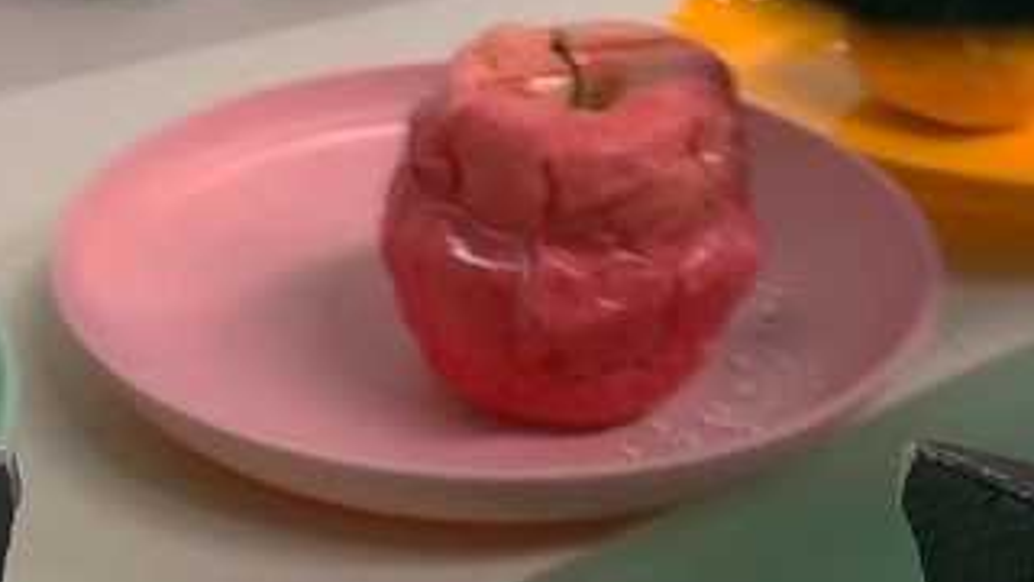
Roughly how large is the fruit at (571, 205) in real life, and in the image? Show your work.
Physical size ≈ 7.7 cm
Edge pixels: (571, 27), (571, 425)
Apparent size = 425 - 27 = 398 px
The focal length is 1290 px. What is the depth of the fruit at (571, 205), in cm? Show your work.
Distance = focal length * physical size / apparent size = 1290 * 7.7 / 398 = 25.0 cm
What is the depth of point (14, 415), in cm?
24.4
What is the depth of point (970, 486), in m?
0.091
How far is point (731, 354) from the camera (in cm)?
27.6
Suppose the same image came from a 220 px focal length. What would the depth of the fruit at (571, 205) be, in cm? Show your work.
Distance = focal length * physical size / apparent size = 220 * 7.7 / 398 = 4.3 cm
